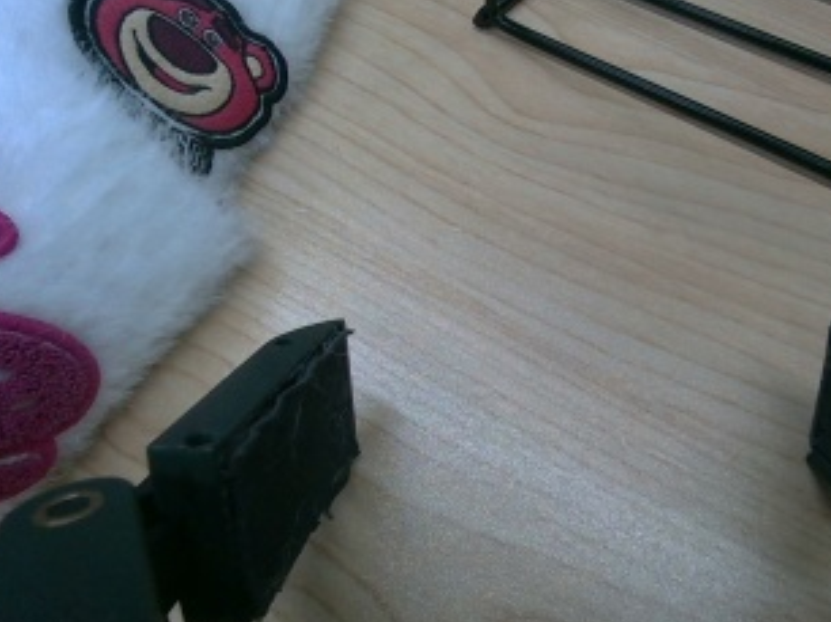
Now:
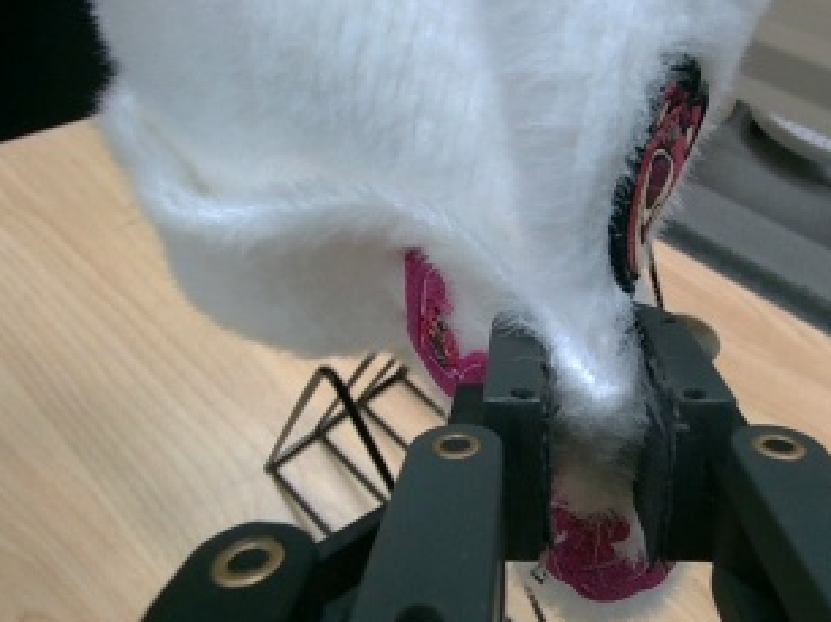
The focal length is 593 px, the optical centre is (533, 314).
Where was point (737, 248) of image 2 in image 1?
out of view
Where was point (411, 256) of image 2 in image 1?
moved
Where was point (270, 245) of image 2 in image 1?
out of view
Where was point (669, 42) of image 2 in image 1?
moved
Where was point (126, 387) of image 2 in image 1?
out of view
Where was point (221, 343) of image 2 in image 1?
out of view
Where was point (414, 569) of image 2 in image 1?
on the gripper
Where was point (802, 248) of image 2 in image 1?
out of view
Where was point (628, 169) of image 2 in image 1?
moved
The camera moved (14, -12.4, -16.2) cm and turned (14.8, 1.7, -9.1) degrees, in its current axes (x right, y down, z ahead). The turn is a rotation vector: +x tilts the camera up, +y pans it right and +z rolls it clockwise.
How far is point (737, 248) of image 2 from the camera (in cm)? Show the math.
Match in image 1: out of view, so can't triangulate
Depth: about 147.1 cm
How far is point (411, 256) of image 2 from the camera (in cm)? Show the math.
Match in image 1: it moved, so can't triangulate
Depth: about 10.1 cm
